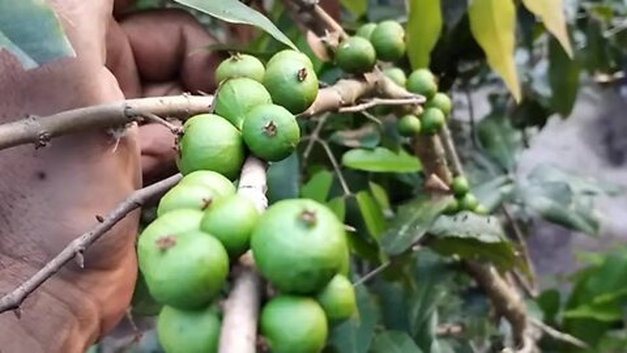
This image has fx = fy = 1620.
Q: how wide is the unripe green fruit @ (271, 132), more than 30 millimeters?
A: No.
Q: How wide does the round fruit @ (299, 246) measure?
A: Roughly 24 millimeters.
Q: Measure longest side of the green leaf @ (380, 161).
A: 36 millimeters or so.
